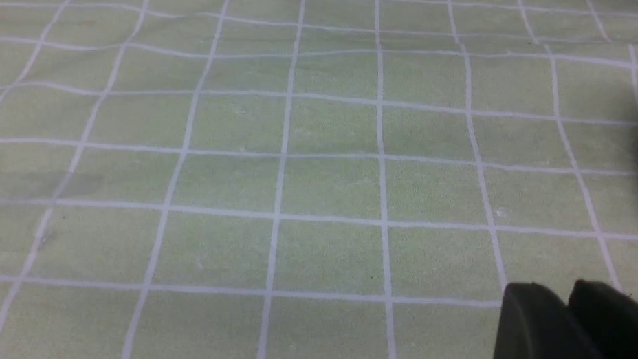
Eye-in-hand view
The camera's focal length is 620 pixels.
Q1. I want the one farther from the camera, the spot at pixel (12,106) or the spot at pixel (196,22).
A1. That would be the spot at pixel (196,22).

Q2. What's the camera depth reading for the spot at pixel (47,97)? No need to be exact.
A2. Maybe 321 millimetres.

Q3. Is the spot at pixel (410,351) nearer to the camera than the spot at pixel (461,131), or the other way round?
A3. the spot at pixel (410,351)

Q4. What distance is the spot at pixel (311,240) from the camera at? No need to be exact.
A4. About 267 millimetres from the camera.

